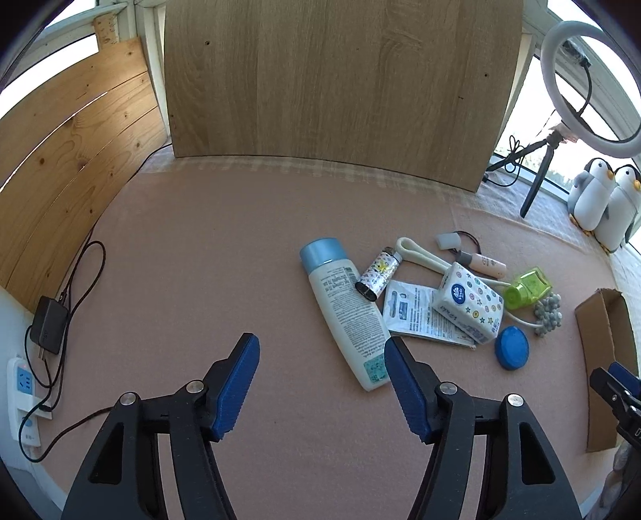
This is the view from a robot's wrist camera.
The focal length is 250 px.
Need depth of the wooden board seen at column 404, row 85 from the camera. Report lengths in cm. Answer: 25.5 cm
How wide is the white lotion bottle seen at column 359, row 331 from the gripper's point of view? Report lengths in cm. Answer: 4.1 cm
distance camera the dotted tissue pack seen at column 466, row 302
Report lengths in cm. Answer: 20.0 cm
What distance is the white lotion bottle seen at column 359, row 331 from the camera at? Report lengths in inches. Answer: 7.6 in
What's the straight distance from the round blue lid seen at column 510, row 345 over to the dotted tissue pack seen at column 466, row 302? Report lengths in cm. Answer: 8.6 cm
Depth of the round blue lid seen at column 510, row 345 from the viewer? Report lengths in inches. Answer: 7.9 in
